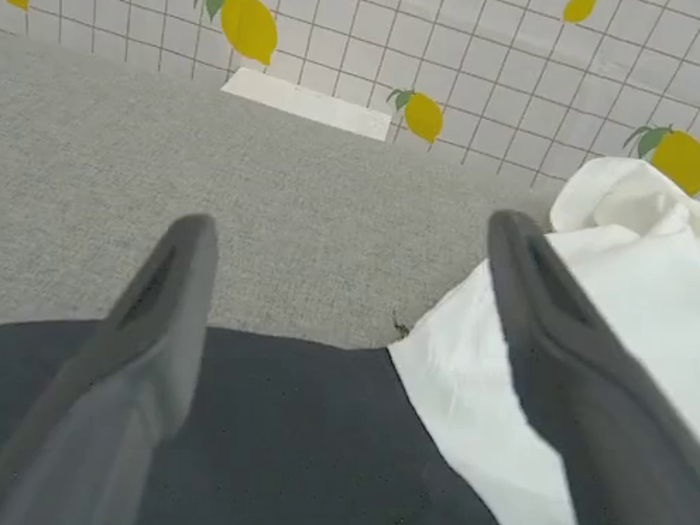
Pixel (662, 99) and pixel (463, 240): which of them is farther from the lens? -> pixel (662, 99)
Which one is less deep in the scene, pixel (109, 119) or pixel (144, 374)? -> pixel (144, 374)
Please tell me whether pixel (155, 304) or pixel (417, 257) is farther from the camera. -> pixel (417, 257)
